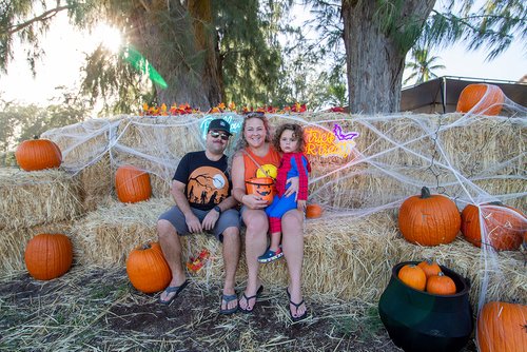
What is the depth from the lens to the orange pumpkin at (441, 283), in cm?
160.6
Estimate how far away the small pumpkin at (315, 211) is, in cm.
264.6
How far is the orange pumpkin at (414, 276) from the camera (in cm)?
167.2
